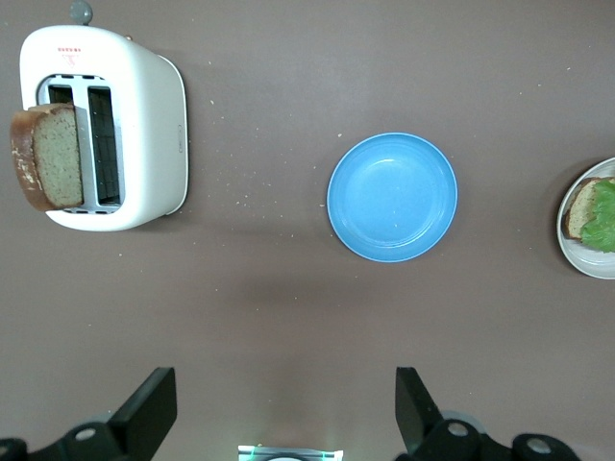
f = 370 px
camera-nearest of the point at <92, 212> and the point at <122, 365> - The point at <92, 212>
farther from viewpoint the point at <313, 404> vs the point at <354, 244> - The point at <313, 404>
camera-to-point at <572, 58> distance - 54.1 centimeters
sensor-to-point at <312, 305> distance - 62.9 centimeters
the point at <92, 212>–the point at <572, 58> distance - 68.7 centimeters
